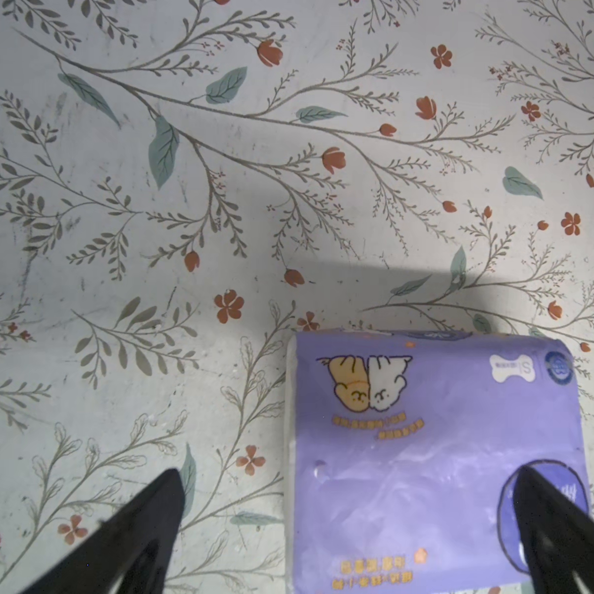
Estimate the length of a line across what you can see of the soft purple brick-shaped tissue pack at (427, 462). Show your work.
Actual span ≈ 13.0 cm
Edges: (287, 462), (584, 462)
Span in the image = 584 - 287 = 297 px
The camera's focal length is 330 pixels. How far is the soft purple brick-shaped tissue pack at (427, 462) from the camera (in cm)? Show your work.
Depth = focal length × actual span / span in the image = 330 × 13.0 / 297 = 14.4 cm
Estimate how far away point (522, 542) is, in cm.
9.0
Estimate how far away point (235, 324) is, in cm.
18.7
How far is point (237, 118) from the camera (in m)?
0.20
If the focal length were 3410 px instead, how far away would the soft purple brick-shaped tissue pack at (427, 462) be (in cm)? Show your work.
Depth = focal length × actual span / span in the image = 3410 × 13.0 / 297 = 149.3 cm
